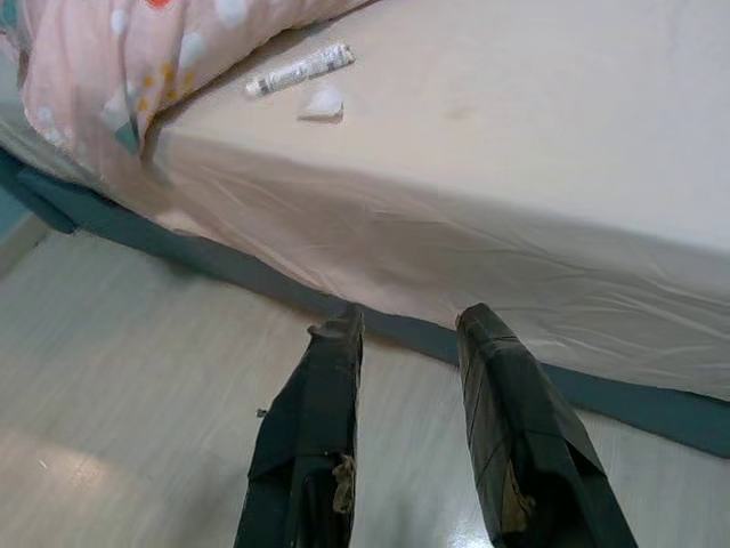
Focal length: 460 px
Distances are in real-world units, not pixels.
**Judging from the image, how far is point (99, 140) from point (704, 166)?**
Approximately 66.2 centimetres.

**Estimate the distance from the camera to point (104, 526).**
79.3 centimetres from the camera.

**Would you say point (324, 243) lies more than 50 centimetres from where the camera is? (Y/N)**
Y.

**Estimate, in the real 3D scene, the distance from point (104, 526) to point (660, 135).**
Best guess: 99.6 centimetres.

**Point (184, 491) is how far from point (507, 357)?**
Best guess: 87.2 centimetres.

